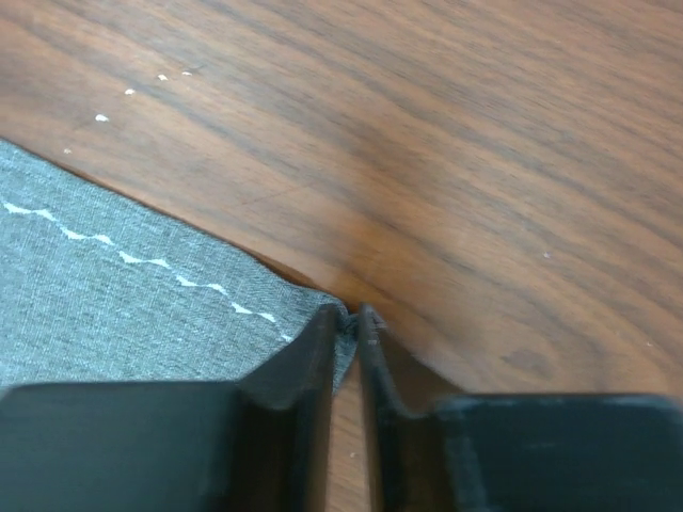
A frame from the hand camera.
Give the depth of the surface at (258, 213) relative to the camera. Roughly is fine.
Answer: In this image, the depth of the surface at (258, 213) is roughly 15 centimeters.
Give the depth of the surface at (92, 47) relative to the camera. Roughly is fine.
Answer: In this image, the depth of the surface at (92, 47) is roughly 14 centimeters.
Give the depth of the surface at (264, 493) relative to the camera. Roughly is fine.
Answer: In this image, the depth of the surface at (264, 493) is roughly 5 centimeters.
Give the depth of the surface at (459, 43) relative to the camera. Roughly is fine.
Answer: In this image, the depth of the surface at (459, 43) is roughly 13 centimeters.
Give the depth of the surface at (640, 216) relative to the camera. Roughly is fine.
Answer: In this image, the depth of the surface at (640, 216) is roughly 14 centimeters.
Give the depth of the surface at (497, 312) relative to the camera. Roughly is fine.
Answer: In this image, the depth of the surface at (497, 312) is roughly 15 centimeters.
